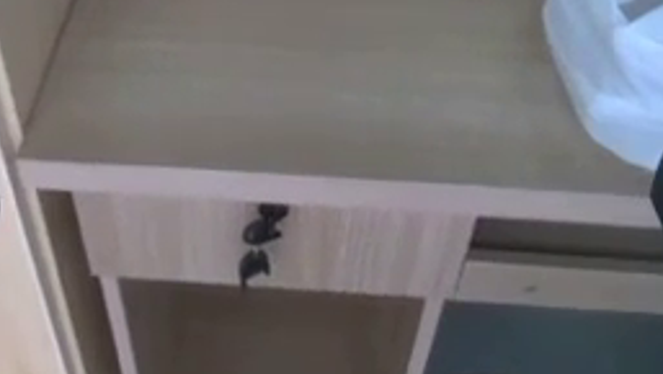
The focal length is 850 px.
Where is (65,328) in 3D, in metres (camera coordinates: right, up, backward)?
(-0.217, -0.116, -0.668)

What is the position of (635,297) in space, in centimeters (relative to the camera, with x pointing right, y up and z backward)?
(21.8, -8.2, -64.1)

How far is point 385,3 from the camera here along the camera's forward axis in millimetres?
654

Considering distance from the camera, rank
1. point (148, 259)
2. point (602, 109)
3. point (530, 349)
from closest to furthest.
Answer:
point (602, 109)
point (148, 259)
point (530, 349)

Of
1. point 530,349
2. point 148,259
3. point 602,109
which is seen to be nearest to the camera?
point 602,109

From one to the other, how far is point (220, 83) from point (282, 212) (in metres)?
0.100

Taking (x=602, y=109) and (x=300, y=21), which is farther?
(x=300, y=21)

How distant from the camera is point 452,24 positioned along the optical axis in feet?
2.114

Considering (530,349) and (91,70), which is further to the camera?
(530,349)

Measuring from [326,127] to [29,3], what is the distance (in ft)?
0.678

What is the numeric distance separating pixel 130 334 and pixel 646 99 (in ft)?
1.425

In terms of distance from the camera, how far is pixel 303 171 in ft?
1.754

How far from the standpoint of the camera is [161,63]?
590mm

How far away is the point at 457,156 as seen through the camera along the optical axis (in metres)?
0.557

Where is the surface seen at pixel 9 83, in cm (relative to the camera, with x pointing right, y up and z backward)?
(-19.5, 6.2, -49.7)

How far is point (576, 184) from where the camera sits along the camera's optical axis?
21.66 inches

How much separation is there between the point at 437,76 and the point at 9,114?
11.42 inches

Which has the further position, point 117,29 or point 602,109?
point 117,29

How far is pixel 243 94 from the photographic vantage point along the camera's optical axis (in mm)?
576

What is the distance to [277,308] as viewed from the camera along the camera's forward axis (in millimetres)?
1061

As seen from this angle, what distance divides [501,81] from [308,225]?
16.9 centimetres

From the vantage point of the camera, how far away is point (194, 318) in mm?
1036

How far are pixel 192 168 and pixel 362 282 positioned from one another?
17.0 centimetres
